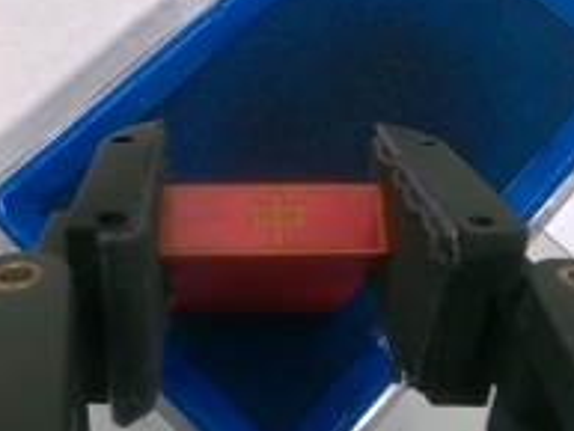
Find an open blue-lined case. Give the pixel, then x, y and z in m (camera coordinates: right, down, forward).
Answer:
(423, 49), at (0.030, -0.037, 0.151)

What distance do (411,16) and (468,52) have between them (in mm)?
15

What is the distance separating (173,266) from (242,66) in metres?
0.059

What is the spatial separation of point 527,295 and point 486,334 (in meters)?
0.011

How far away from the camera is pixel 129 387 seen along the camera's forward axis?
86 mm

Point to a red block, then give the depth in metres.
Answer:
[275,242], 0.102 metres

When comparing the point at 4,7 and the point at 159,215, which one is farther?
the point at 4,7

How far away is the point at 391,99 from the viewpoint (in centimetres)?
14.5

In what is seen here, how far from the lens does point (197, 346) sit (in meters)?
0.122

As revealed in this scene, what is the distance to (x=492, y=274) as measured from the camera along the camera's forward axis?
85 mm

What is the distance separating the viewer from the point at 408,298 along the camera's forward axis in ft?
0.318

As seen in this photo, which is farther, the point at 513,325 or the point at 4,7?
the point at 4,7

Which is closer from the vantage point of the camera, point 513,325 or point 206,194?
point 513,325

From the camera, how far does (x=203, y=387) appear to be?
12.0 centimetres

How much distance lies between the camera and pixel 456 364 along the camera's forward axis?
9.0cm

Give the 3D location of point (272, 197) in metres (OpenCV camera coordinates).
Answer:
(-0.003, -0.003, 0.105)

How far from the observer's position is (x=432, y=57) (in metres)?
0.150

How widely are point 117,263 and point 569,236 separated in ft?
0.379

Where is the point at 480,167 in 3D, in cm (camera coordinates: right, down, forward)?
(4.1, -1.0, 14.3)
